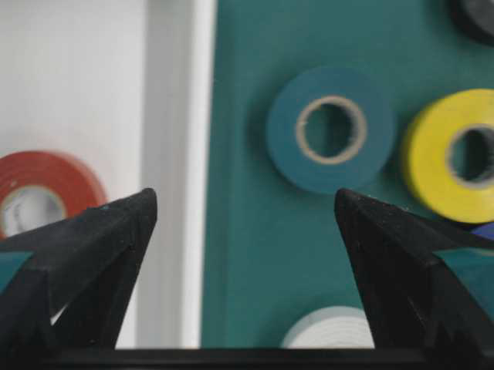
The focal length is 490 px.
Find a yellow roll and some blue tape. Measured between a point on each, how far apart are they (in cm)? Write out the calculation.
Yellow roll: pixel (461, 200), depth ≈ 27.6 cm
Blue tape: pixel (314, 176), depth ≈ 27.5 cm
Gap across the image ≈ 8.4 cm
Depth gap = 27.6 - 27.5 = 0.1 cm
Distance = √(gap across the image² + depth gap²) = √(8.4² + 0.1²) = 8.4 cm
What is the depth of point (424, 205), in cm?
29.3
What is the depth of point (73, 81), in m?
0.290
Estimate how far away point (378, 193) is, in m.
0.295
